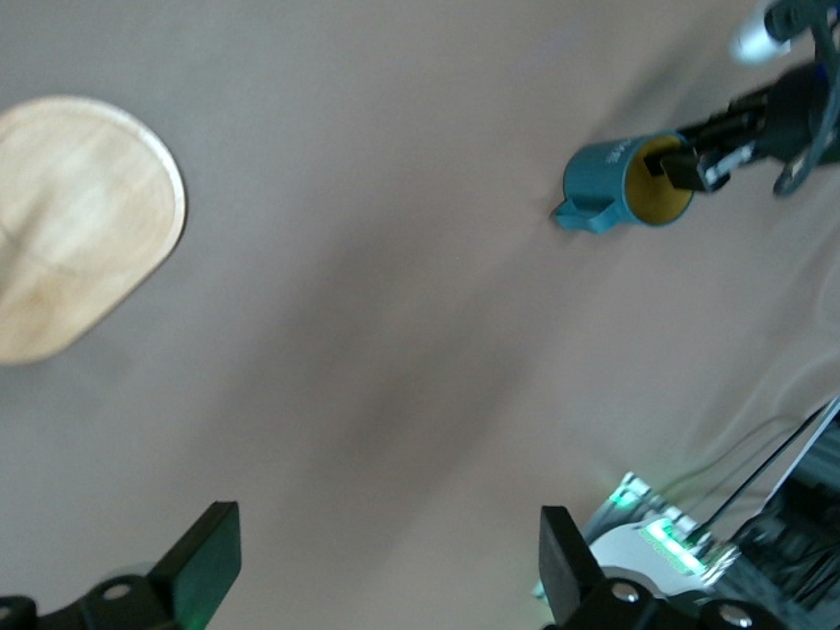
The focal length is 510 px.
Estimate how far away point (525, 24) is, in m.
0.457
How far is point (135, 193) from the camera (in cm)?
38.5
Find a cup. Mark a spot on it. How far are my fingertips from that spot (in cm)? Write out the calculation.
Where the fingertips would meet: pixel (392, 513), depth ≈ 16.4 cm
Cup: pixel (610, 189), depth ≈ 43.7 cm
Ahead = object depth - fingertip depth = 43.7 - 16.4 = 27.3 cm
Right of the fingertips ≈ 17.2 cm
Down from the fingertips ≈ -17.5 cm
Total distance = √(ahead² + right² + down²) = √(27.3² + 17.2² + (-17.5)²) = 36.7 cm
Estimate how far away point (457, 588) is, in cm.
59.1
